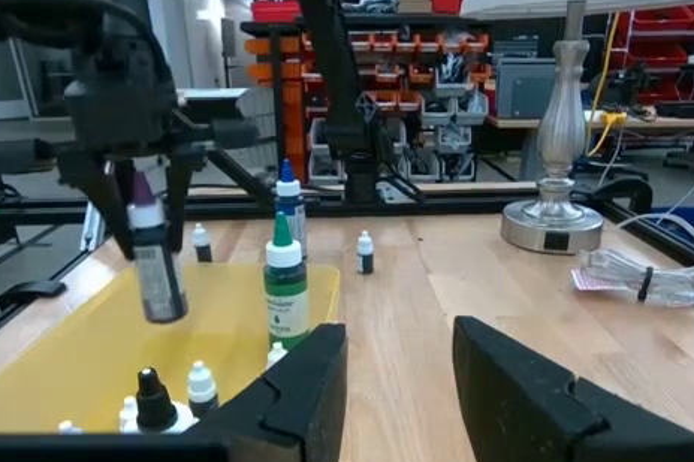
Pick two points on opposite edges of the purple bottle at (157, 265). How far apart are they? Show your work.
Physical span ≈ 12.1 cm
Endpoints: (140, 172), (168, 321)
Span in the image = √((168 − 140)² + (321 − 172)²) = 152 px
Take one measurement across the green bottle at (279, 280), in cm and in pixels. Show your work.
Physical span ≈ 3.1 cm
Endpoints: (265, 281), (305, 280)
Span in the image = √((305 − 265)² + (281 − 280)²) = 40 px
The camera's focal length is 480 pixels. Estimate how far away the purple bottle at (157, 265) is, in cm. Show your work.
Depth = focal length × physical span / span in the image = 480 × 12.1 / 152 = 38.2 cm
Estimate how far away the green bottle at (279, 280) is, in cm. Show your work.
Depth = focal length × physical span / span in the image = 480 × 3.1 / 40 = 37.2 cm
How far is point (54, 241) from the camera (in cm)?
304.5
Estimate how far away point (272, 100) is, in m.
2.586
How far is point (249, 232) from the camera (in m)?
0.688
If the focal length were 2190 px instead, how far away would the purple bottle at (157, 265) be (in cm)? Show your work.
Depth = focal length × physical span / span in the image = 2190 × 12.1 / 152 = 174.3 cm
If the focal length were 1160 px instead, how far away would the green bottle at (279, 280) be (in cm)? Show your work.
Depth = focal length × physical span / span in the image = 1160 × 3.1 / 40 = 89.9 cm
